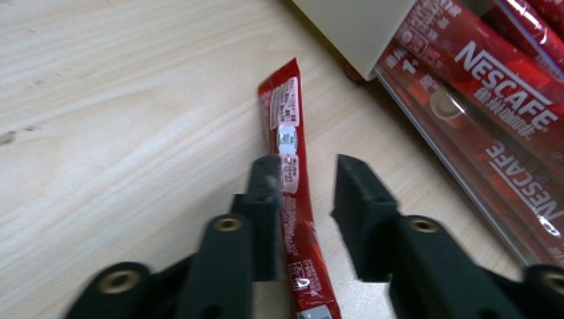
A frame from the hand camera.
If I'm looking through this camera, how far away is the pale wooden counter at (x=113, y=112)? The pale wooden counter at (x=113, y=112) sits about 137 millimeters away.
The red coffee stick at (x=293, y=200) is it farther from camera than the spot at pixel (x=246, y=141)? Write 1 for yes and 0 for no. 0
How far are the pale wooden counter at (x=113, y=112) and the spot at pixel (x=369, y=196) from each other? About 124 millimeters, straight-line.
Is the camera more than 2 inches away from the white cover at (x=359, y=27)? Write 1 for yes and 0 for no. 1
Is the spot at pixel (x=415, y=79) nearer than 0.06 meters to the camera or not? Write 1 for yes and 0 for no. 0
